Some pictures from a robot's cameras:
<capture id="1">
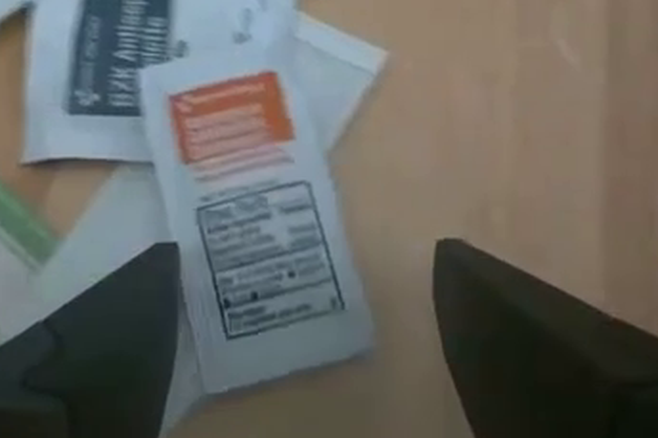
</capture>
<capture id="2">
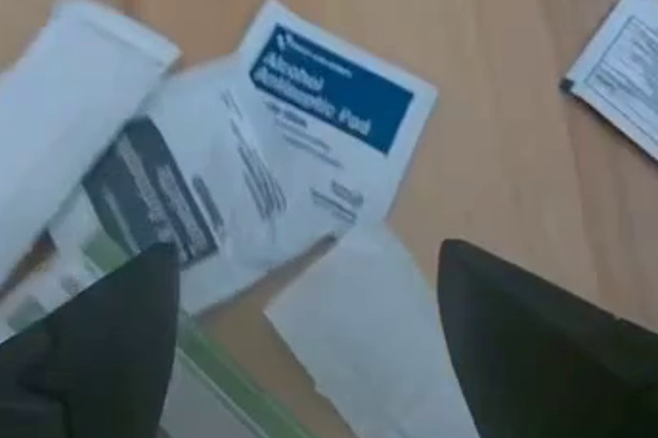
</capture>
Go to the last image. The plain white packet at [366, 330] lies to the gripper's right.
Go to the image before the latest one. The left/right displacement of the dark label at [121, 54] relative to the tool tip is 4 centimeters left.
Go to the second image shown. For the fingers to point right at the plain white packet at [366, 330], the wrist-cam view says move down.
